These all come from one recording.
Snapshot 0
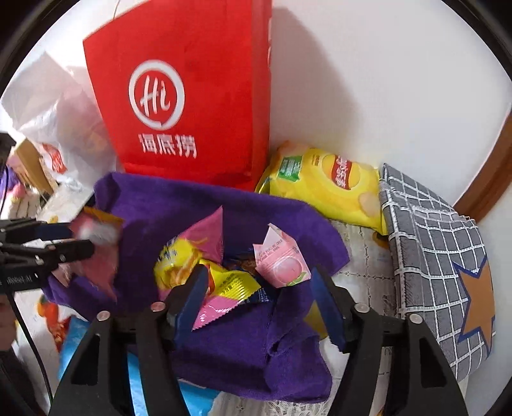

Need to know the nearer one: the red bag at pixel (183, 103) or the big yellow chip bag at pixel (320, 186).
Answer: red bag
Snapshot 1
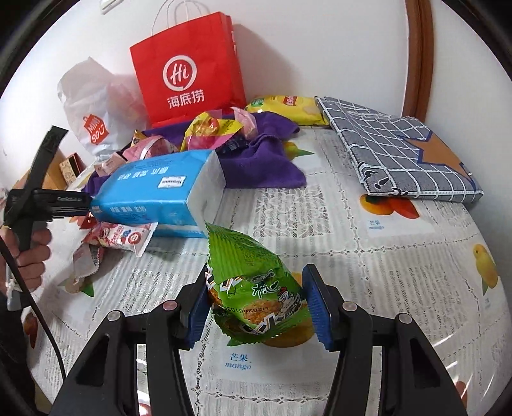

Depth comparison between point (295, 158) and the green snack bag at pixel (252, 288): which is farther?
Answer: point (295, 158)
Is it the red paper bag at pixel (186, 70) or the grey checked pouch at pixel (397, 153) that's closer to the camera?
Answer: grey checked pouch
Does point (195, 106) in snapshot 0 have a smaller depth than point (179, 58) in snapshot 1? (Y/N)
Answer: Y
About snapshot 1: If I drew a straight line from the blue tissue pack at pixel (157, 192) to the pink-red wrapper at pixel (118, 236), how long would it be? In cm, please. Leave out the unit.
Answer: 6.6
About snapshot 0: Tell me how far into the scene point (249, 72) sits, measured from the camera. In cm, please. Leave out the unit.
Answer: 12.8
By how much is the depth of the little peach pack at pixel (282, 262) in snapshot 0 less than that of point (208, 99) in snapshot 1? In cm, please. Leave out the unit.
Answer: 19.4
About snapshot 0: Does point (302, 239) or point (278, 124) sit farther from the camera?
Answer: point (278, 124)
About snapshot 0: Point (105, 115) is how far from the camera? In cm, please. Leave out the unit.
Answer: 18.1
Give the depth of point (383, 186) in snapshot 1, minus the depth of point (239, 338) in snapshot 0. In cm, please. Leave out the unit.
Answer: 3.0
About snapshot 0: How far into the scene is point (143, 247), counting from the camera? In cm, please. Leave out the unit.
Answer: 21.5
